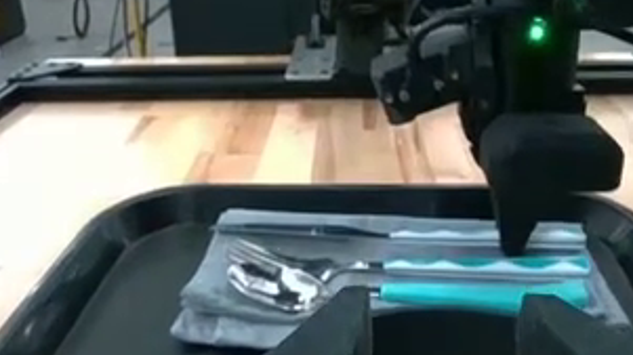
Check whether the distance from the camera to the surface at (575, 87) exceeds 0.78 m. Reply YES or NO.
NO
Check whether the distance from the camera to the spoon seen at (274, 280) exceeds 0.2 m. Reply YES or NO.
YES
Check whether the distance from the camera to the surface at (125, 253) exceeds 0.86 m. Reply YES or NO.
NO
